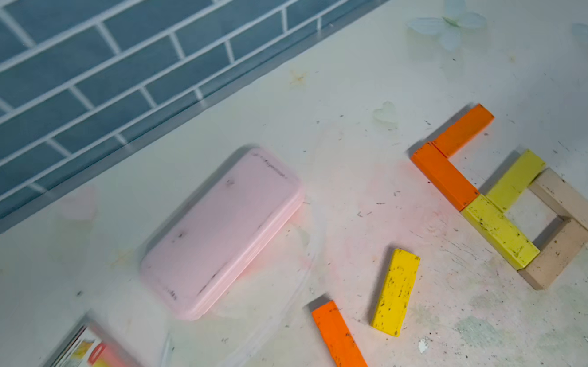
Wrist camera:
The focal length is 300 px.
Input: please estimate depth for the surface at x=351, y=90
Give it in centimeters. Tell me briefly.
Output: Seen from the camera, the surface at x=351, y=90 lies at a depth of 44.0 cm.
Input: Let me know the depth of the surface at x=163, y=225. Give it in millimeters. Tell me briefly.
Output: Along the camera's viewing axis, the surface at x=163, y=225 is 373 mm out.
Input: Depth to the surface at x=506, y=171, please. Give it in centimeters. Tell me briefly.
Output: The estimated depth of the surface at x=506, y=171 from the camera is 37.1 cm.
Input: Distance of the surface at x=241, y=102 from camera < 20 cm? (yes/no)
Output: no
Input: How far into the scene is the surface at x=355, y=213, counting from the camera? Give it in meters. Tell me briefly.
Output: From the viewpoint of this photo, the surface at x=355, y=213 is 0.364 m away.
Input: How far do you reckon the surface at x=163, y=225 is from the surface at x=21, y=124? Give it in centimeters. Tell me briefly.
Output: A string stretched from the surface at x=163, y=225 to the surface at x=21, y=124 would measure 15.8 cm.
